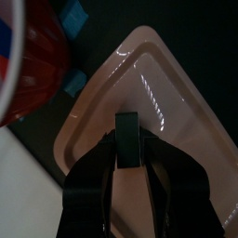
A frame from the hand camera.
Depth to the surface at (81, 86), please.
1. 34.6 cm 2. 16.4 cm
2
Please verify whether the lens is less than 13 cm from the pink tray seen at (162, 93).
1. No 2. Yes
1
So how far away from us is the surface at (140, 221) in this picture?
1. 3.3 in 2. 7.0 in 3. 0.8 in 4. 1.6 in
2
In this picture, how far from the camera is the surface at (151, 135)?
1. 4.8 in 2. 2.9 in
1
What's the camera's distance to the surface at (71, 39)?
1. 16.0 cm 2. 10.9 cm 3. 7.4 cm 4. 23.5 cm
1
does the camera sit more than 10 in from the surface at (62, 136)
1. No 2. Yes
1
